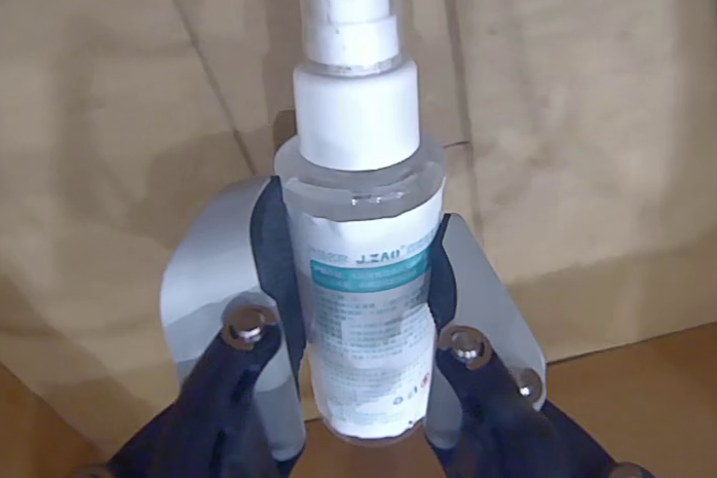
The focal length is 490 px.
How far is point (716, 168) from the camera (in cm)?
15.6
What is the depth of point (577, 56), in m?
0.132
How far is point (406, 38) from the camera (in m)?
0.125
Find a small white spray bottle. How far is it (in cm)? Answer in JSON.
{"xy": [363, 176], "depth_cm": 10.5}
